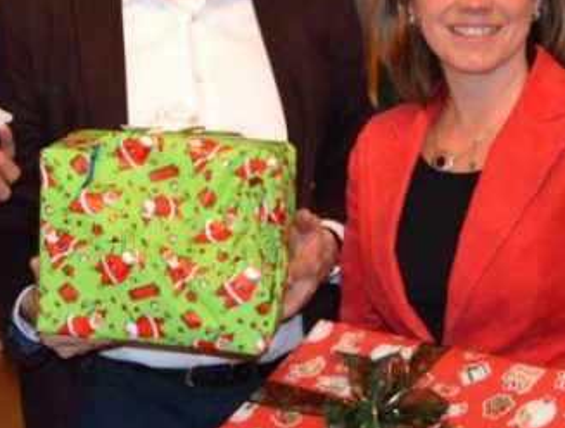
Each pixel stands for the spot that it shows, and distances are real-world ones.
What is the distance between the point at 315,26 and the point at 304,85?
0.34ft

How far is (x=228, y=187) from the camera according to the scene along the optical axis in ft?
5.41

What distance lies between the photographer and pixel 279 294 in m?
1.70

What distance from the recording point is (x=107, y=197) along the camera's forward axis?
5.47 feet

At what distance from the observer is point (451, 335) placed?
171cm

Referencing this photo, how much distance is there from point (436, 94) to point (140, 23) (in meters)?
0.42

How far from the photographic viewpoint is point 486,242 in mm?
1671

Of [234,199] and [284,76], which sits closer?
[234,199]

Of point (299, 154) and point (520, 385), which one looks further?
point (299, 154)

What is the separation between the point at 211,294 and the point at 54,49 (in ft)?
1.54

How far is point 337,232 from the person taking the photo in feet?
6.44

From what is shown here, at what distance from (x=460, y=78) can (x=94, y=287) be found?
55cm

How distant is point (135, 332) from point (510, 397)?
0.44 meters

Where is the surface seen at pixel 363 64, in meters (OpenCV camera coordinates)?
(0.12, -0.22, 2.10)

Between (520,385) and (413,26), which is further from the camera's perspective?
(413,26)

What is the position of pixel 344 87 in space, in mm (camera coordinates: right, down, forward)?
(92, -188, 2061)

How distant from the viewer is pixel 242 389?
74.9 inches

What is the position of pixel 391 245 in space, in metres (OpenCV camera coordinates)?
(0.14, 0.04, 1.76)

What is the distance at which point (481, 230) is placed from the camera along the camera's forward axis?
1.68 metres

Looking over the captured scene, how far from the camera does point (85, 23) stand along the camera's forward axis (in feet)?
6.22

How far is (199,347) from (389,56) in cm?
53
